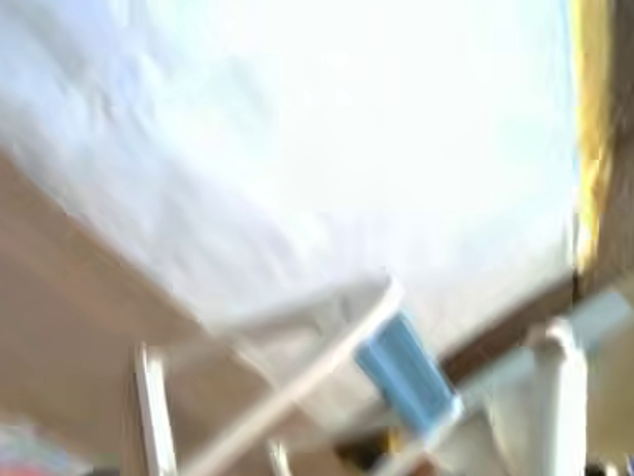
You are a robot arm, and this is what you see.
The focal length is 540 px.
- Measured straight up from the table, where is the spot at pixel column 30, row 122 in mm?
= 40
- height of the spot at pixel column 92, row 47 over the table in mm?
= 136
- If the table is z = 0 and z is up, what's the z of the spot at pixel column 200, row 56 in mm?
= 217
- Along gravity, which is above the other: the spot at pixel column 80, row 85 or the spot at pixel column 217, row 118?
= spot at pixel column 217, row 118
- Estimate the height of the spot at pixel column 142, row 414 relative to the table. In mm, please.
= 0
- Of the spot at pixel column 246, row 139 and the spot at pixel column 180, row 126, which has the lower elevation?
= spot at pixel column 180, row 126
